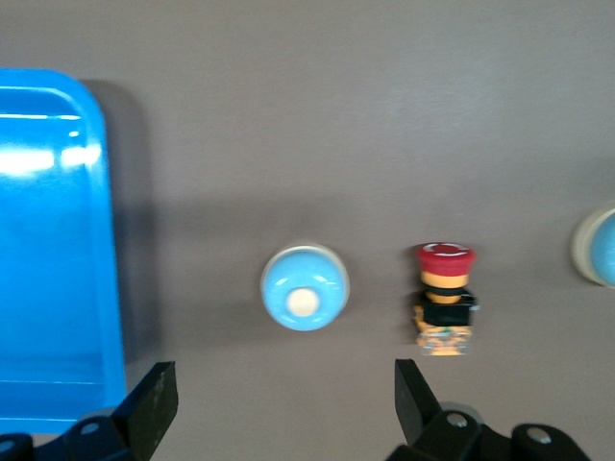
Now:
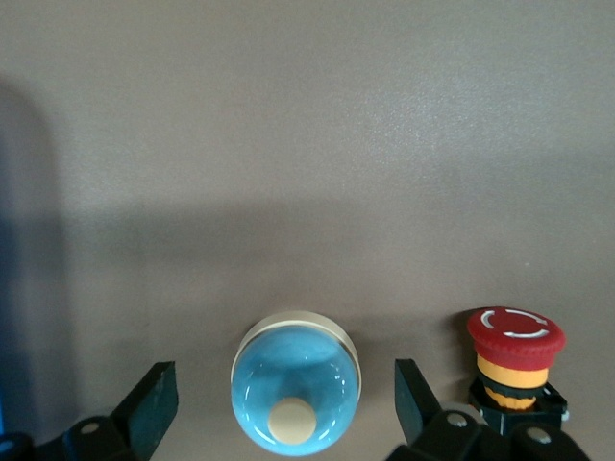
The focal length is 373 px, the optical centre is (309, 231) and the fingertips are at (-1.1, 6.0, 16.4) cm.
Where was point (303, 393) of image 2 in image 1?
[310, 286]
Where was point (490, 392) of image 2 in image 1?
[431, 294]
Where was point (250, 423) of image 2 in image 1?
[275, 307]
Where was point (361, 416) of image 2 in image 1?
[348, 314]
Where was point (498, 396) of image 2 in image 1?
[435, 296]
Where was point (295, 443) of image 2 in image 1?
[305, 315]
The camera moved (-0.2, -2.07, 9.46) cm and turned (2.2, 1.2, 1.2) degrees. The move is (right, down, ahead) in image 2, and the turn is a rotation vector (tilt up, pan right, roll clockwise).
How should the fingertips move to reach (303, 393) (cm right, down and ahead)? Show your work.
In image 1: (310, 286)
Lens distortion: small
Without the rotation = (310, 286) rotated by (-2.2, -1.2, -1.2) degrees = (303, 301)
Parallax in y = 301 - 393 = -92 px
Pixels from centre = 301 - 231 = 70 px
Depth = (focal length * move down - pixels from centre * move ahead) / parallax = (373 * (-2.07) - 70 * 9.46) / (-92) = (-772.11 - 662.2) / (-92) = -1434.31 / (-92) = 15.6 cm
Right of the camera = (x - centre x) * depth / focal length = (303 - 309) * 15.6 / 373 = -0.3 cm
Down from the camera = (y - centre y) * depth / focal length = (393 - 231) * 15.6 / 373 = 6.8 cm
From the fingertips = (right, down, depth) - fingertips = (-0.3, 6.8, 15.6) - (-1.1, 6.0, 16.4) = (0.8, 0.8, -0.8) cm
Is that point where the fingertips would close? yes
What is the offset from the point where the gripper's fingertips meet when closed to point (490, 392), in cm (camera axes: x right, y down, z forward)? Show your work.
In image 1: (431, 294)
Lens distortion: small
Without the rotation = (431, 294) rotated by (-2.2, -1.2, -1.2) degrees = (425, 306)
Parallax in y = 306 - 392 = -86 px
Pixels from centre = 306 - 231 = 75 px
Depth = (focal length * move down - pixels from centre * move ahead) / parallax = (373 * (-2.07) - 75 * 9.46) / (-86) = (-772.11 - 709.5) / (-86) = -1481.61 / (-86) = 17.2 cm
Right of the camera = (x - centre x) * depth / focal length = (490 - 309) * 17.2 / 373 = 8.3 cm
Down from the camera = (y - centre y) * depth / focal length = (392 - 231) * 17.2 / 373 = 7.4 cm
From the fingertips = (right, down, depth) - fingertips = (8.3, 7.4, 17.2) - (-1.1, 6.0, 16.4) = (9.4, 1.4, 0.8) cm
Is that point where the fingertips would close? no
